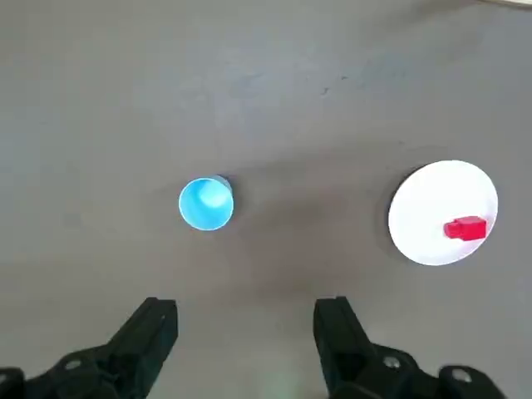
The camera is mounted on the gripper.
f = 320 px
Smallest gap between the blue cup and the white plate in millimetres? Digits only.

257

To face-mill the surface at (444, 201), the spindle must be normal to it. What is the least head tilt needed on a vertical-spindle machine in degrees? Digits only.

0

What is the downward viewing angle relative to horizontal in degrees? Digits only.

75

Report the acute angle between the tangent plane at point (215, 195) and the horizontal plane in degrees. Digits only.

2

